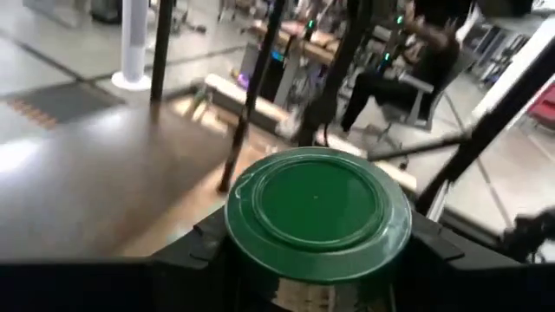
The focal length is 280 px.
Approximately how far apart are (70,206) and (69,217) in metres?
0.017

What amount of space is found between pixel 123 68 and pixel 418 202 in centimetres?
236.7

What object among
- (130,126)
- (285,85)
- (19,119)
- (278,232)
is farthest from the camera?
(285,85)

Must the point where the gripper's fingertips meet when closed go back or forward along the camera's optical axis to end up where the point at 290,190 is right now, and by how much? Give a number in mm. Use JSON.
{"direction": "back", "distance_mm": 41}

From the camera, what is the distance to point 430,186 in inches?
27.26

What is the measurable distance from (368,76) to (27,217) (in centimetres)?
244.4

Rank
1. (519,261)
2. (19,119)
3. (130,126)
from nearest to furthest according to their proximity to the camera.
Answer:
1. (130,126)
2. (519,261)
3. (19,119)

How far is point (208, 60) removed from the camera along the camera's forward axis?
3.217m

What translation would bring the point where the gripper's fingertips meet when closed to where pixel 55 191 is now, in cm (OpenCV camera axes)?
(-33.8, 2.8, 29.6)

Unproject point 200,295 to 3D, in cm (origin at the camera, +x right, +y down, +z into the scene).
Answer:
(-1.7, 2.9, 5.9)

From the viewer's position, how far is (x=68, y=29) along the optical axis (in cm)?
266.3

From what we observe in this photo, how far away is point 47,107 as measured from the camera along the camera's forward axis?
173.2 cm

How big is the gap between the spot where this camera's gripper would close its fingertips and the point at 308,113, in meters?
0.629

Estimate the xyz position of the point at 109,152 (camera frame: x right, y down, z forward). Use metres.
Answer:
(-0.276, -0.009, 0.453)

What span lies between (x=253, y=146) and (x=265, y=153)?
1.46 inches

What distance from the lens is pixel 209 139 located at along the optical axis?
20.17 inches

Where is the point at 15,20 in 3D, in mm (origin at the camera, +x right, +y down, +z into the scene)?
(-2315, -1214, 2445)

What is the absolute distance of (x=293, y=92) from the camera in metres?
2.331

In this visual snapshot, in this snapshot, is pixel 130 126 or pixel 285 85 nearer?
pixel 130 126

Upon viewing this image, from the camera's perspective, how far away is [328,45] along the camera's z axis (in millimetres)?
2039

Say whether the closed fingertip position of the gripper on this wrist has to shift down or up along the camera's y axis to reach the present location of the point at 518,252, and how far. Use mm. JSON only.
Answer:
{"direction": "down", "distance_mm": 218}

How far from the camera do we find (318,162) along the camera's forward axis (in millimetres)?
77

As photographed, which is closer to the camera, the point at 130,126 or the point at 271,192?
the point at 271,192

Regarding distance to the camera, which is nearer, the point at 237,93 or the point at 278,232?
the point at 278,232

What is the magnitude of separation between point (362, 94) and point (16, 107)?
8.137 ft

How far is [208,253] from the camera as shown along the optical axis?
0.064 m

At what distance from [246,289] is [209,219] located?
0.022 metres
